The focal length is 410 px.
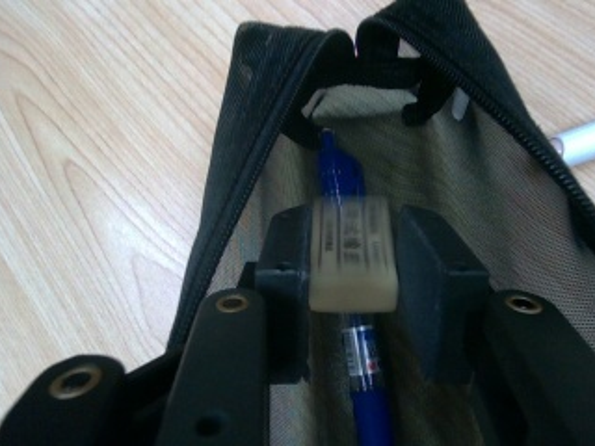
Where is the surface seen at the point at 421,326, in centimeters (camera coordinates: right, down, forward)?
(2.6, 2.1, 8.3)

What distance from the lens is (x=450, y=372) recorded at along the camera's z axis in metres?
0.077

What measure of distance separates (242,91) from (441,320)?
0.237 ft

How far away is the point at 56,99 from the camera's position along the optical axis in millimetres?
197

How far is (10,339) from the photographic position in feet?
0.562

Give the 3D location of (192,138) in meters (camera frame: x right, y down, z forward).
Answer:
(-0.045, -0.037, 0.177)

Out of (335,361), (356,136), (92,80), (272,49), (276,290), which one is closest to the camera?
(276,290)

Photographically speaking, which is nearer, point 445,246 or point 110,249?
point 445,246

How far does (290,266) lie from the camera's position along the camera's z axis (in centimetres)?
7.8

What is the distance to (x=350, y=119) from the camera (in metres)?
0.163

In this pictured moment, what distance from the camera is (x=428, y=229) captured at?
0.291ft

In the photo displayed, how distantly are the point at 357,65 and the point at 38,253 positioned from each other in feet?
0.506

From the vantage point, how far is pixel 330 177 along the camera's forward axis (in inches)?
5.94

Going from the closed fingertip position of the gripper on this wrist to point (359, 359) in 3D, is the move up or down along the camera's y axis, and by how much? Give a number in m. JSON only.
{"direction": "down", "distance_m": 0.039}

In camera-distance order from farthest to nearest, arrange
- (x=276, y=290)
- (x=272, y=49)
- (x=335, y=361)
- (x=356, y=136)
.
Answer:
(x=356, y=136)
(x=335, y=361)
(x=272, y=49)
(x=276, y=290)

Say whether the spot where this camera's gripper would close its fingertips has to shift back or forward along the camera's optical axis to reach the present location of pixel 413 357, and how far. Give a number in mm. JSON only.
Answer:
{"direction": "forward", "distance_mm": 26}

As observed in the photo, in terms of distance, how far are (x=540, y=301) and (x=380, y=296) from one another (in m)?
0.034

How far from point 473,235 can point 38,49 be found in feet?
0.735

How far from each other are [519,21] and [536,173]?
66 mm

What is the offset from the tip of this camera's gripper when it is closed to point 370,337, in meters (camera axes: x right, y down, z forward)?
(0.011, 0.032, 0.023)

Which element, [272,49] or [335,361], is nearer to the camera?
[272,49]

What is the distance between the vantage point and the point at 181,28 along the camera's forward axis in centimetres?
19.3

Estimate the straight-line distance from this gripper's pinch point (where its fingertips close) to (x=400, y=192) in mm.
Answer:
52

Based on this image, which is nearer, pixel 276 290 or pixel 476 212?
pixel 276 290

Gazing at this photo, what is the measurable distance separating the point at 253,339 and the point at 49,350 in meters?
0.143

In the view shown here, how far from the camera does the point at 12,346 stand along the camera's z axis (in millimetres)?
170

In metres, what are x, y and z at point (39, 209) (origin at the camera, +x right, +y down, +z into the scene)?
(-0.115, -0.006, 0.184)
